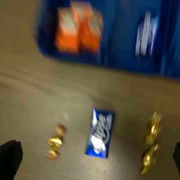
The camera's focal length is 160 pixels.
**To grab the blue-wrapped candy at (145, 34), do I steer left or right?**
right

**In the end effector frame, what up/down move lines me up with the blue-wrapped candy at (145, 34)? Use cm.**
2.3 up

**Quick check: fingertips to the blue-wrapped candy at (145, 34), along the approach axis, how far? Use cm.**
25.4

